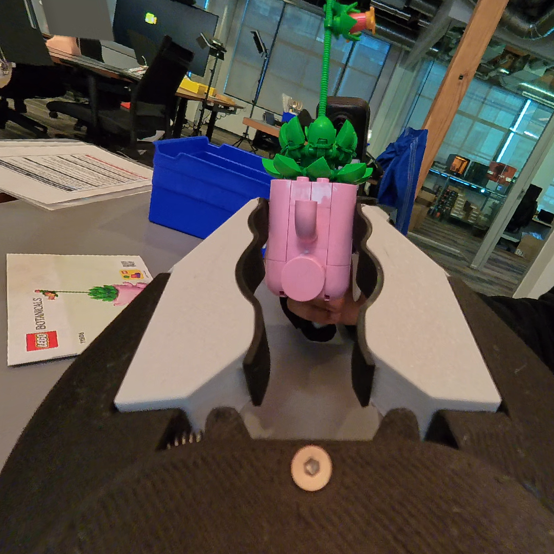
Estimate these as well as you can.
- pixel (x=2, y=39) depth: 0.31 meters
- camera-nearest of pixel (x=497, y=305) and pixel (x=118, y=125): pixel (x=497, y=305)
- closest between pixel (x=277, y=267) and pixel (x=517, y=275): pixel (x=277, y=267)
